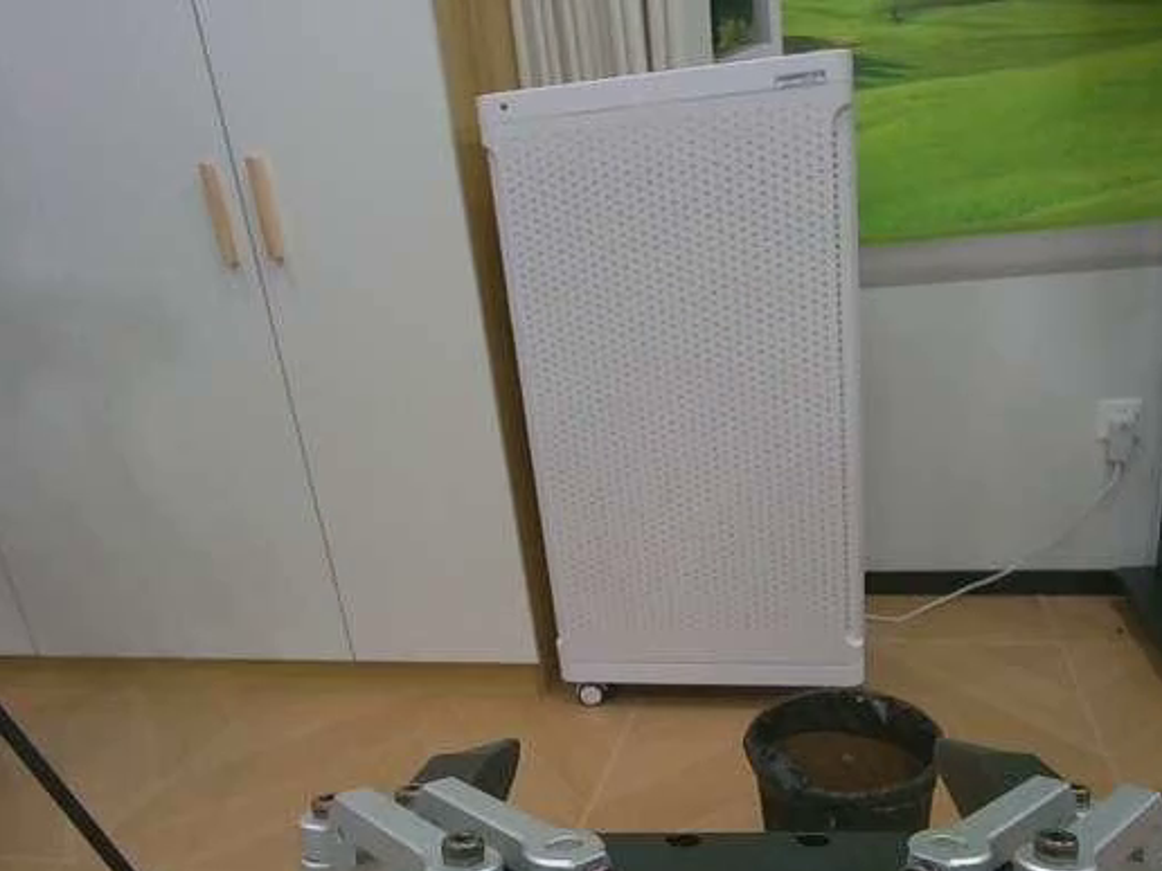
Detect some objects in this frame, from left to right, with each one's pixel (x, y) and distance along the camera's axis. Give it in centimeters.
1. white air purifier: [681, 246]; 134.4 cm
2. black trash bin: [820, 761]; 117.2 cm
3. white power plug: [1118, 419]; 178.9 cm

